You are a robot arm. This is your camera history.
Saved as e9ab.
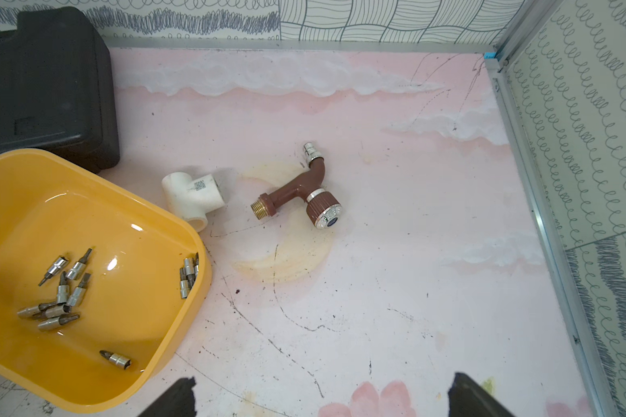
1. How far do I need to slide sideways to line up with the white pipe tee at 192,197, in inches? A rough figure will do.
Left 6 inches.
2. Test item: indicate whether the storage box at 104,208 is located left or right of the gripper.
Left.
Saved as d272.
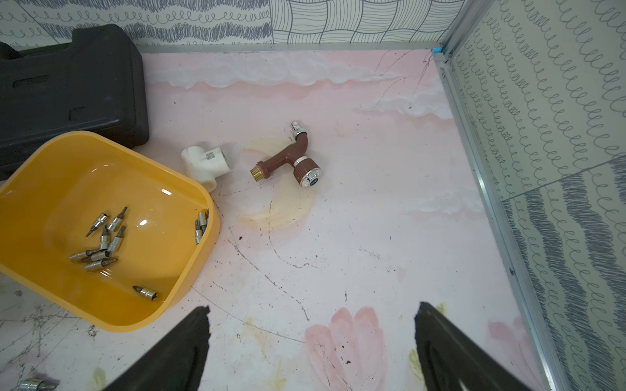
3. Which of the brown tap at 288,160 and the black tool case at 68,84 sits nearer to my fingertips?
The brown tap.
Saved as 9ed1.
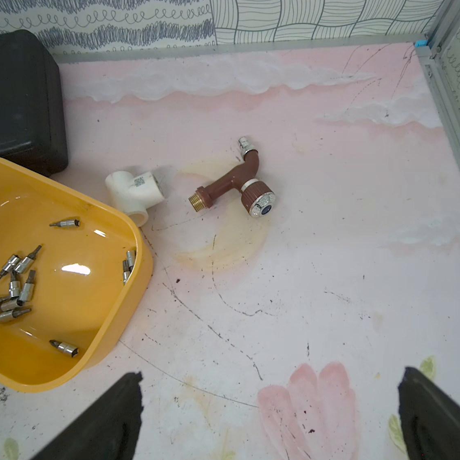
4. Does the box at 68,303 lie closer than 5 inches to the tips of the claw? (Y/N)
N.
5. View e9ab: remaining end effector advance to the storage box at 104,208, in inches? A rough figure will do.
9 inches.
